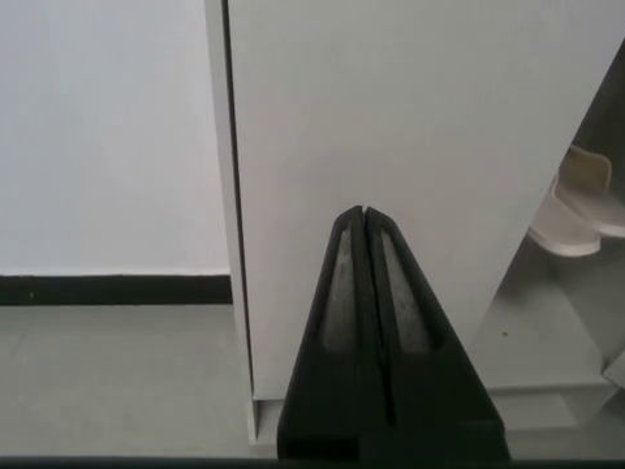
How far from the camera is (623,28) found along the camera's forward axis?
8.36 inches

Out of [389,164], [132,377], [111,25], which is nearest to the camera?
[389,164]

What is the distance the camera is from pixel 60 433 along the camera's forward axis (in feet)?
1.731

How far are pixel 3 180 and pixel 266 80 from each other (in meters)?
0.474

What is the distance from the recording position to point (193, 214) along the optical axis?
0.572 metres

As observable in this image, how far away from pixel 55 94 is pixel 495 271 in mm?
474

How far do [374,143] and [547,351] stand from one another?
412mm

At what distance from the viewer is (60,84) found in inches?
18.14

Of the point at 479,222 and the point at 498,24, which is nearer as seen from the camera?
the point at 498,24

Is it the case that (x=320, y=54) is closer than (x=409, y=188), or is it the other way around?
(x=320, y=54)

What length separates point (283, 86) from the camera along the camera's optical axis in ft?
0.705

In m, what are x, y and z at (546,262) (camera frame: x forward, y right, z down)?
(0.612, 0.343, 0.041)

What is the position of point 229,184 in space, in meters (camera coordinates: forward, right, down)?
(0.246, -0.047, -0.029)

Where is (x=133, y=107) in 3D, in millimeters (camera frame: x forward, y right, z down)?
(478, -196, -139)

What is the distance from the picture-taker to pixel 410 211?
0.277m

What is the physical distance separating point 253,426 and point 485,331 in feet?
0.980

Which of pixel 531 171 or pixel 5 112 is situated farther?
pixel 5 112

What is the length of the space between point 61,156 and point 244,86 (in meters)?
0.398

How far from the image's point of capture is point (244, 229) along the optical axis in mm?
271

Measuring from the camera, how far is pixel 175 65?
452 millimetres

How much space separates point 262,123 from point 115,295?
20.37 inches

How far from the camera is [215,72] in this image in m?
0.205

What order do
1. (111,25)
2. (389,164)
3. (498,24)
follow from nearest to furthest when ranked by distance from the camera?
1. (498,24)
2. (389,164)
3. (111,25)
